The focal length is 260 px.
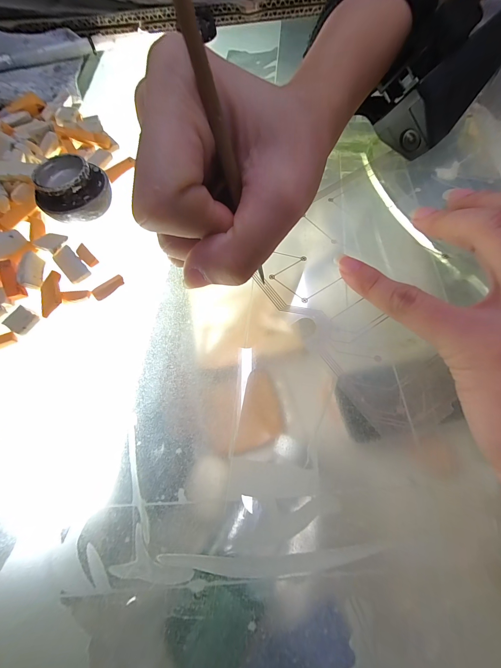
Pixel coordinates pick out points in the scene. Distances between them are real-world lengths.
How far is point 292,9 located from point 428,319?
315 millimetres

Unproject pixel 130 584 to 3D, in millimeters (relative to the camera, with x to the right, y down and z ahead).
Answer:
(-38, 79, 82)

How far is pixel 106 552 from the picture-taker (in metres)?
0.085

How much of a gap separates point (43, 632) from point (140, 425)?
2.43 inches

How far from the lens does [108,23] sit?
233 mm

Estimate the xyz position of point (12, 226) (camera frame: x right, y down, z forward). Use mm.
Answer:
(-127, -57, 138)

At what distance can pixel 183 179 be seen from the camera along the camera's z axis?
0.068 metres

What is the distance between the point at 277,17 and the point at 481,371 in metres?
0.339

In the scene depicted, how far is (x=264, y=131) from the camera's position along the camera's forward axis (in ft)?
0.267

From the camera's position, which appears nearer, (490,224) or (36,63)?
(490,224)

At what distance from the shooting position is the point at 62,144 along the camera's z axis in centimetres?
16.6

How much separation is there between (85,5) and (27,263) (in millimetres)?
274

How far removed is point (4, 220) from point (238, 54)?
229 millimetres

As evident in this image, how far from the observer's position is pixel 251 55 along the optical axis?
21.5 cm

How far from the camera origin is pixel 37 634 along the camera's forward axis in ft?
0.258

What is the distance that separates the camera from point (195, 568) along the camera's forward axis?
0.082m

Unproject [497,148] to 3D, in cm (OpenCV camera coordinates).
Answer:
(13.3, -10.0, 13.9)

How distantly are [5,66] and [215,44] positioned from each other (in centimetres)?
17.4

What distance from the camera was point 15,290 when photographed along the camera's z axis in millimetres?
121

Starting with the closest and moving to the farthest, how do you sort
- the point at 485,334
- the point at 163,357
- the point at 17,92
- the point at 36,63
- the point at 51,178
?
1. the point at 485,334
2. the point at 163,357
3. the point at 51,178
4. the point at 17,92
5. the point at 36,63

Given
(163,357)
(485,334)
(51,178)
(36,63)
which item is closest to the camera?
(485,334)

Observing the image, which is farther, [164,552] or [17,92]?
[17,92]

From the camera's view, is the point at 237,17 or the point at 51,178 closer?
the point at 51,178
